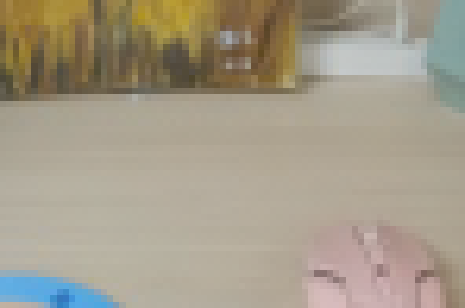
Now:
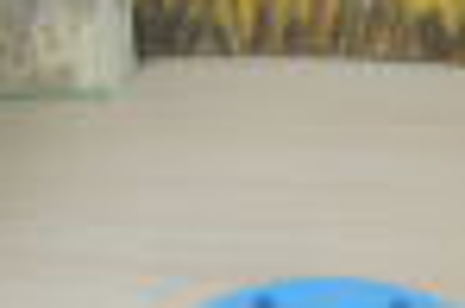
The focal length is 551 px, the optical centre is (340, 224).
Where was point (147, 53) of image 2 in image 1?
out of view
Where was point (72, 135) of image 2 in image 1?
out of view
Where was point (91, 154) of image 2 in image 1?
out of view
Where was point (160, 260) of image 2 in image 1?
out of view
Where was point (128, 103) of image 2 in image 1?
out of view
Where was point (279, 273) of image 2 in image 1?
out of view
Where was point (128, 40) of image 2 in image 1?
out of view
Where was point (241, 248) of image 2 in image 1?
out of view
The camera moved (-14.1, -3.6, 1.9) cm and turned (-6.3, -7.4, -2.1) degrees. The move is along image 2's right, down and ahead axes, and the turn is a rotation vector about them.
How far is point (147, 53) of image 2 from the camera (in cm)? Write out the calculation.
Match in image 1: out of view, so can't triangulate
Depth ≈ 42.4 cm
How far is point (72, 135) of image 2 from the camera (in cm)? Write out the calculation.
Match in image 1: out of view, so can't triangulate
Depth ≈ 36.4 cm
